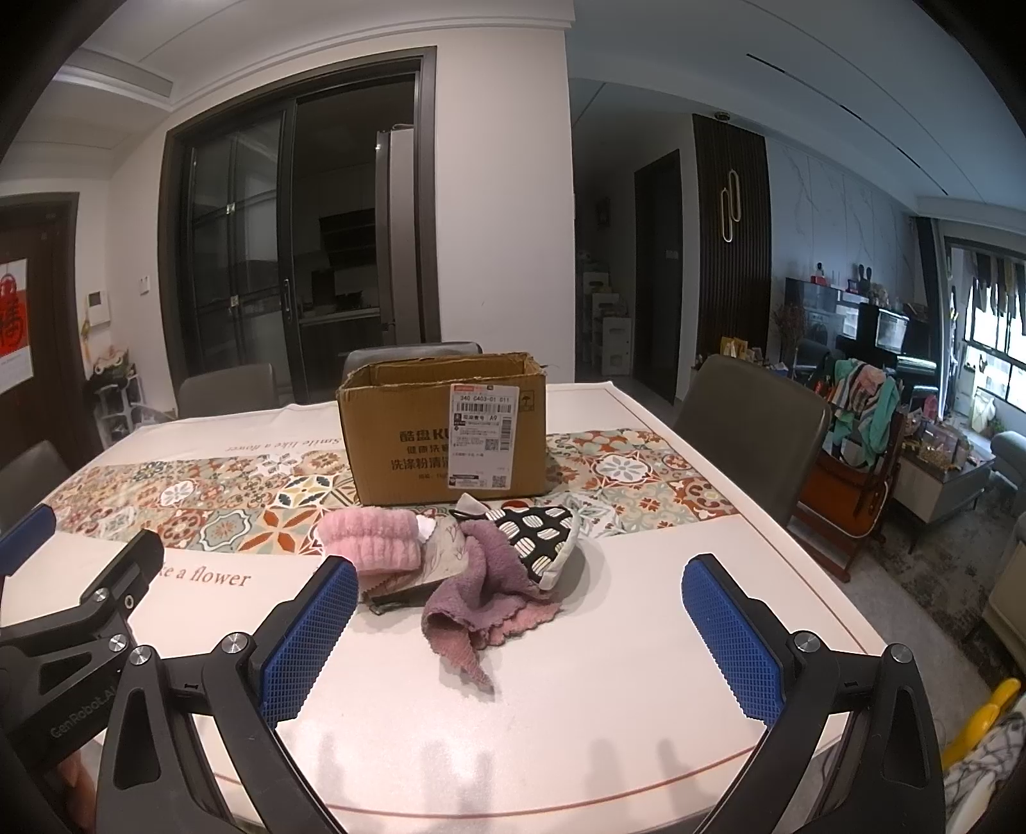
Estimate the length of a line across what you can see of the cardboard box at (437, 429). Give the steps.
True size ≈ 23.0 cm
Edges: (343, 436), (545, 422)
Size in the image = sqrt((545 - 343)^2 + (436 - 422)^2) = 202 px
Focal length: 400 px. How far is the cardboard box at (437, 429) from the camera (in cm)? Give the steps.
Depth = focal length * true size / size in the image = 400 * 23.0 / 202 = 45.5 cm
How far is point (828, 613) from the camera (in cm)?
25.8
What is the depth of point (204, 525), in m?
0.40
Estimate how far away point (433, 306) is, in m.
1.61
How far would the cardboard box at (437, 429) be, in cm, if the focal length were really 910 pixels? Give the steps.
Depth = focal length * true size / size in the image = 910 * 23.0 / 202 = 103.6 cm
